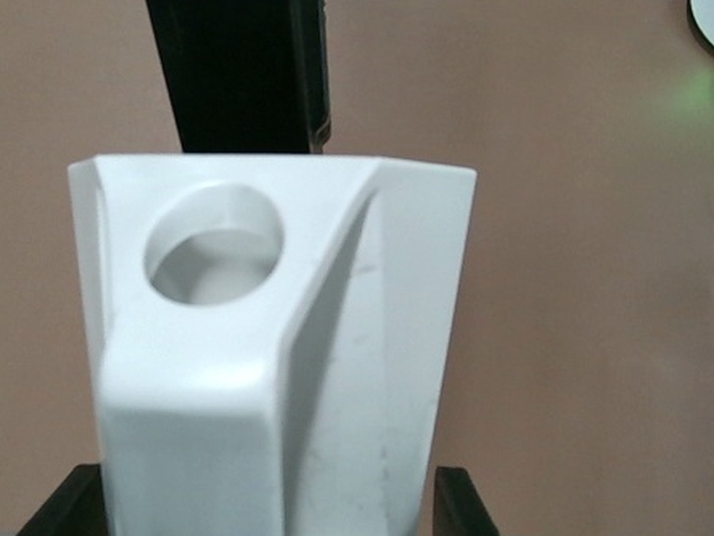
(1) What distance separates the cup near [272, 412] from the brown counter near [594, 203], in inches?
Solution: 25.6 in
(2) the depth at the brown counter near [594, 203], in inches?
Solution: 26.5 in
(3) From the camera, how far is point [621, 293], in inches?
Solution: 25.8 in
